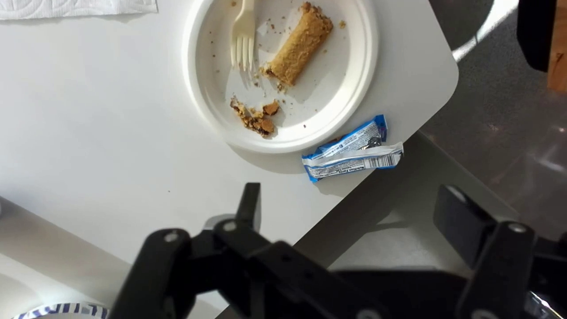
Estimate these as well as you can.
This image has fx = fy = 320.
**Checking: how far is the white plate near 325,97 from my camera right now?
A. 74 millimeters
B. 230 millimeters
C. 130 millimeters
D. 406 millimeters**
D

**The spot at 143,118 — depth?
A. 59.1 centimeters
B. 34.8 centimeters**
B

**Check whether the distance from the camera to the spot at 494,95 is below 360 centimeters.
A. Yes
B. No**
A

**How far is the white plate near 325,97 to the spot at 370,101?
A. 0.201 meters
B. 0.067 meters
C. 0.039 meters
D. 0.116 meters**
B

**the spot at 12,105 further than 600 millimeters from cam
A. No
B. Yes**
A

